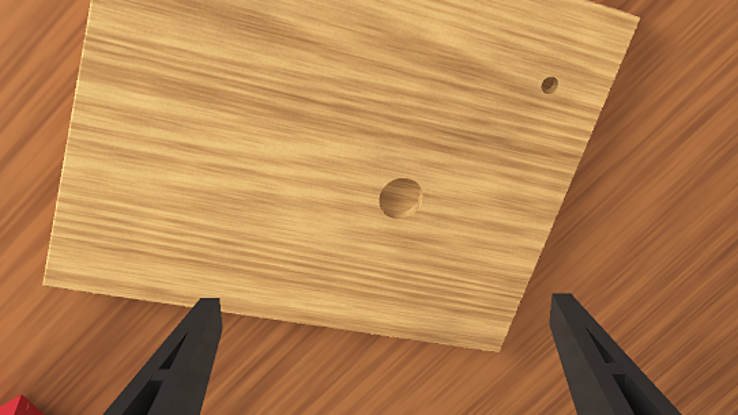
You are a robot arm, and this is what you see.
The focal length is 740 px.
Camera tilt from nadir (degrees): 28
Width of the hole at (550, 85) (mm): 6
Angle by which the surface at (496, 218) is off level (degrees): 0
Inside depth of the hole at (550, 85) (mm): 4
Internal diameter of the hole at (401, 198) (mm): 16
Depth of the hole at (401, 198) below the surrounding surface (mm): 5
